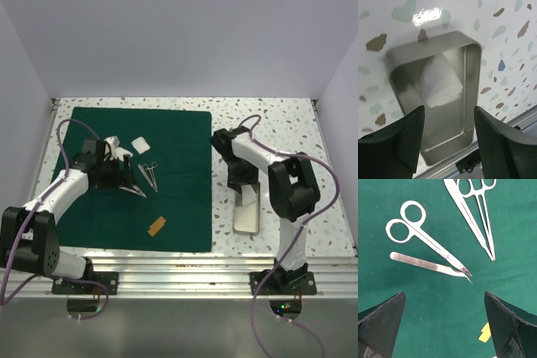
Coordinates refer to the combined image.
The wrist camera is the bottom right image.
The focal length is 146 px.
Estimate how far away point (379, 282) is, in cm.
18.2
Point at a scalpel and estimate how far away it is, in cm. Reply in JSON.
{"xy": [426, 265], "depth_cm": 19.6}
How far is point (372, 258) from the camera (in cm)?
17.2
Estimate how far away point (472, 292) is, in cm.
23.7
